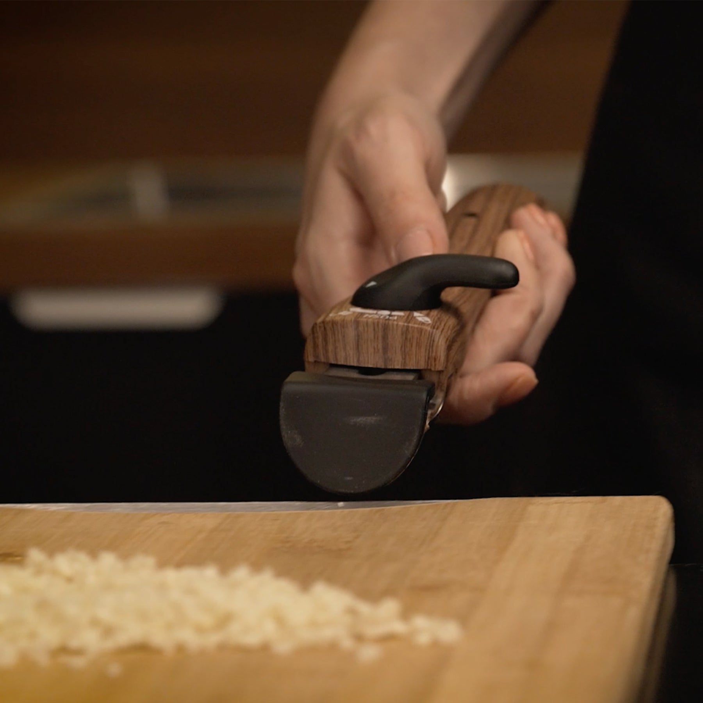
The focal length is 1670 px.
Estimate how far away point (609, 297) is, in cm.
73.1
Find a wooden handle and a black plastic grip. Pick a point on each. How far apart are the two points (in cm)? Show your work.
Wooden handle: at (422, 327), depth: about 54.2 cm
Black plastic grip: at (433, 281), depth: about 55.5 cm
Gap in the image plane: about 1.6 cm
Depth gap = 55.5 - 54.2 = 1.3 cm
Total distance = sqrt(gap in the image plane^2 + depth gap^2) = sqrt(1.6^2 + 1.3^2) = 2.1 cm
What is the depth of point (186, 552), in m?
0.55
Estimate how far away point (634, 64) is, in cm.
73.6
